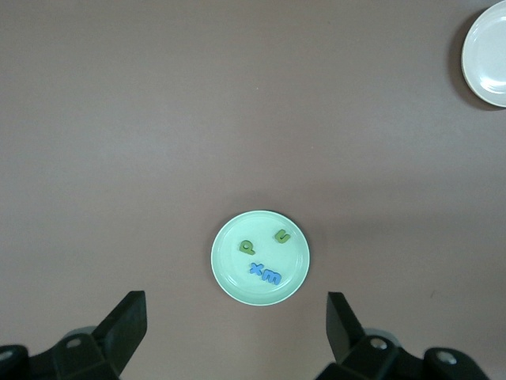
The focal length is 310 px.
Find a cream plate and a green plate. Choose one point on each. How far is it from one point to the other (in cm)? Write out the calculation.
Cream plate: pixel (486, 55), depth ≈ 59.1 cm
Green plate: pixel (229, 281), depth ≈ 64.3 cm
Offset in the image plane ≈ 67.6 cm
Depth offset = 64.3 - 59.1 = 5.2 cm
Distance = √(offset in the image plane² + depth offset²) = √(67.6² + 5.2²) = 67.8 cm
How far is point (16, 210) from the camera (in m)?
0.635
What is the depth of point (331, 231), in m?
0.639
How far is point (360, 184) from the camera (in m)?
0.628
